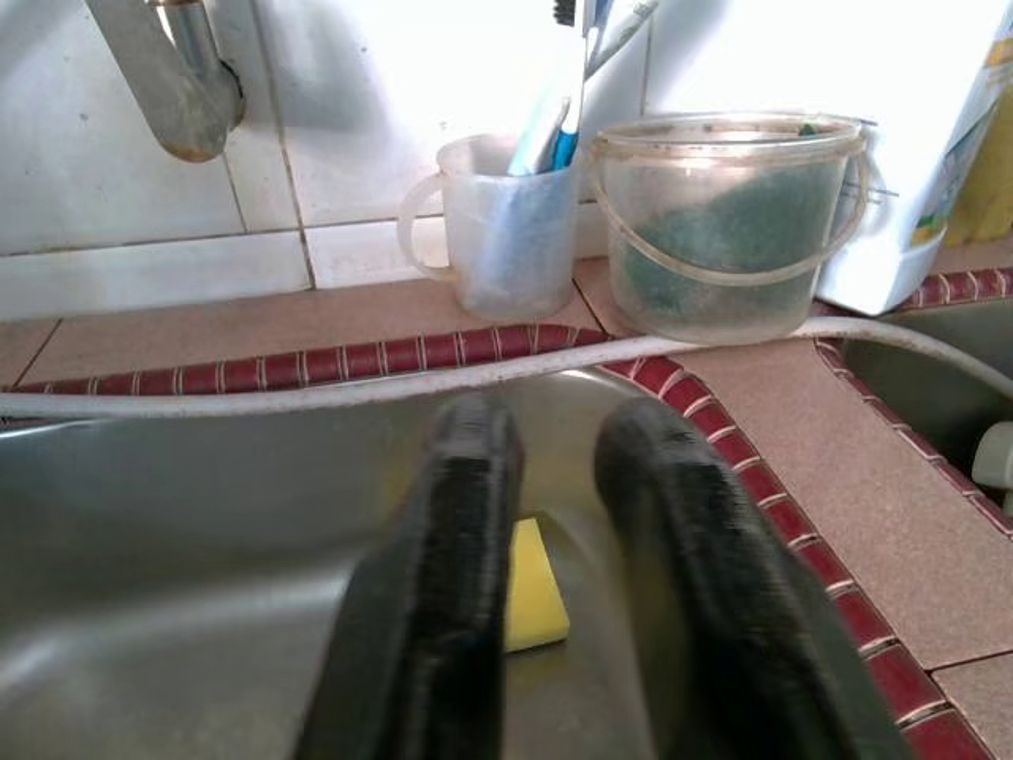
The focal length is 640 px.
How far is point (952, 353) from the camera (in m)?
0.35
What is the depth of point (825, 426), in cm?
27.2
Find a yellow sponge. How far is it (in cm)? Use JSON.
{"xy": [535, 613], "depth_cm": 34.5}
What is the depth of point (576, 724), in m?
0.32
